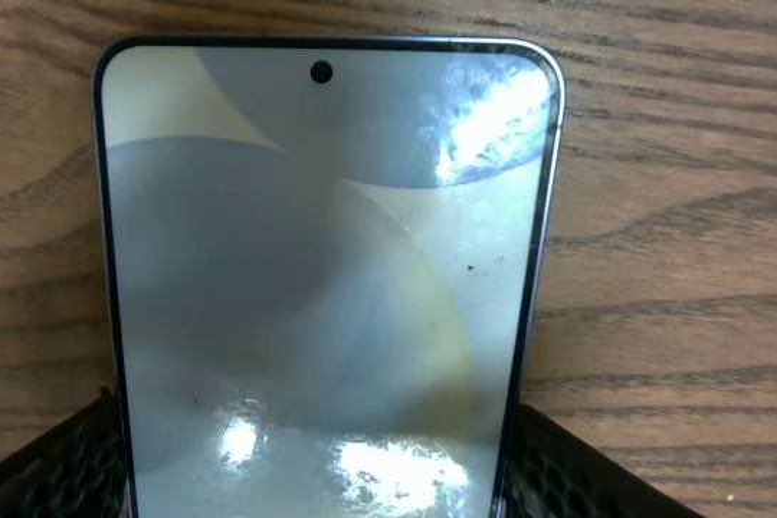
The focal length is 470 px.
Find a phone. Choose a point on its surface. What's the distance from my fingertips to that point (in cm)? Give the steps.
Where the fingertips would meet: pixel (315, 425), depth ≈ 9.5 cm
Phone: pixel (327, 166), depth ≈ 7.6 cm
Forward = object depth - fingertip depth = 7.6 - 9.5 = -1.9 cm
Right of the fingertips ≈ 0.2 cm
Down from the fingertips ≈ -4.9 cm
Total distance = sqrt(forward^2 + right^2 + down^2) = sqrt((-1.9)^2 + 0.2^2 + (-4.9)^2) = 5.3 cm
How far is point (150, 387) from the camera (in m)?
0.088
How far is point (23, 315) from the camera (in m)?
0.098
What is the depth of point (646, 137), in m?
0.084
